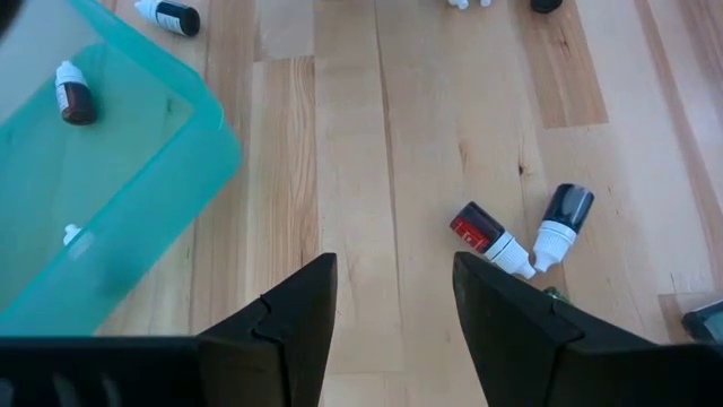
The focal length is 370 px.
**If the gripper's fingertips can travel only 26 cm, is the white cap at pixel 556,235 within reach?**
yes

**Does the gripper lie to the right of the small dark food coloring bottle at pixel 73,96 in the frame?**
yes

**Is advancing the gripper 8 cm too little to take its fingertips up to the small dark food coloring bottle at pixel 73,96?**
yes

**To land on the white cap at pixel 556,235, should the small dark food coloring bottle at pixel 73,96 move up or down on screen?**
down

